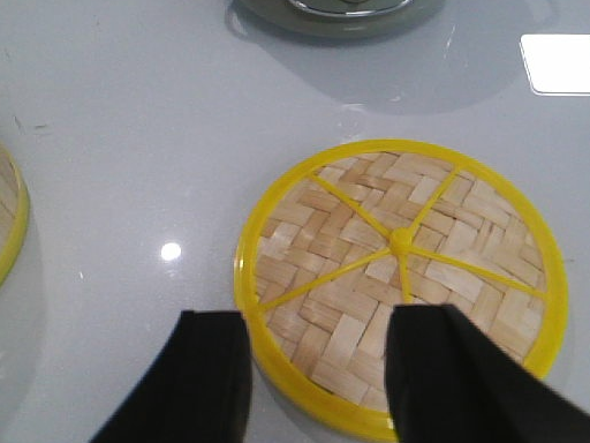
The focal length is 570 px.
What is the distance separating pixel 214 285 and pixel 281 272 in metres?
0.05

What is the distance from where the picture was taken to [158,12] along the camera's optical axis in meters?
0.57

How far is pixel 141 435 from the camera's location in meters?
0.08

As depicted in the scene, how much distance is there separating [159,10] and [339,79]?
8.05 inches

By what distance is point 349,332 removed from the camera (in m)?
0.35

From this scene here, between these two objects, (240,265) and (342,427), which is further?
(240,265)

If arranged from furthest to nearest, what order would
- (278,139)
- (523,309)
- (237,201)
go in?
(278,139) > (237,201) > (523,309)

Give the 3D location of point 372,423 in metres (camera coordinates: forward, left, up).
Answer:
(0.329, -0.044, -0.115)

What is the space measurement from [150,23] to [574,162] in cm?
41.1

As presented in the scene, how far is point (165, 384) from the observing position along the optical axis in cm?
8.8

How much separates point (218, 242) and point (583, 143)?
12.13 inches

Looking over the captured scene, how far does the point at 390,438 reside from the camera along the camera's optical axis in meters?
0.33

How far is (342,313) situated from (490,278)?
0.323ft

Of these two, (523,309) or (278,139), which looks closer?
(523,309)

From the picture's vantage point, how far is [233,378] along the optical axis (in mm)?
89

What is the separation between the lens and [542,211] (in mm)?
429

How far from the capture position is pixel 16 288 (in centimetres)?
40.5

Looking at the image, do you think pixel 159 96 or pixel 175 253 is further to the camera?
pixel 159 96

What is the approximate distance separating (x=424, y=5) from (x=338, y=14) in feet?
0.28

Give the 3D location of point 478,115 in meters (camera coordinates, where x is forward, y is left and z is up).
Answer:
(0.483, -0.158, 0.091)

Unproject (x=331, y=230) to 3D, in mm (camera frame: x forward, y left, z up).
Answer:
(385, -25, -6)

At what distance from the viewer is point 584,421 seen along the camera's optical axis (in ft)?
0.23

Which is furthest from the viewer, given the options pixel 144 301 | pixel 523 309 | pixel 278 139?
pixel 278 139
